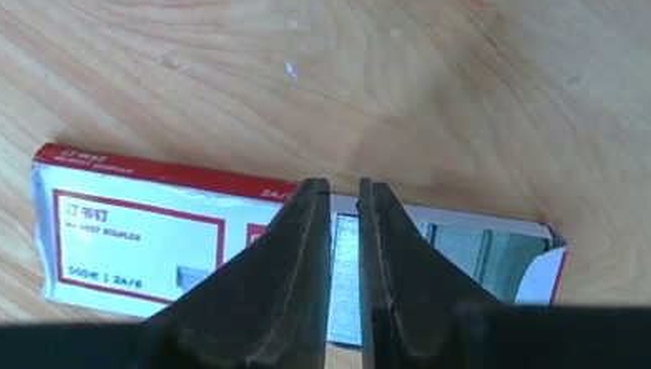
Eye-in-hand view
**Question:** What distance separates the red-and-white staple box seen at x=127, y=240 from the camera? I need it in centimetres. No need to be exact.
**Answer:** 17

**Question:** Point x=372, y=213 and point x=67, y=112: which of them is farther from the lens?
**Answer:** point x=67, y=112

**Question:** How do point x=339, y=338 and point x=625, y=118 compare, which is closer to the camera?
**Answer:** point x=625, y=118

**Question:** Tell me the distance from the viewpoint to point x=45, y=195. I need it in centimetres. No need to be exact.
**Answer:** 17

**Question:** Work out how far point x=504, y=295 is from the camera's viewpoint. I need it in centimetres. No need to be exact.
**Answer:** 17

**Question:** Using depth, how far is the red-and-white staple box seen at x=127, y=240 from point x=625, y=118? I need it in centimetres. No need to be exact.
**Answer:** 12

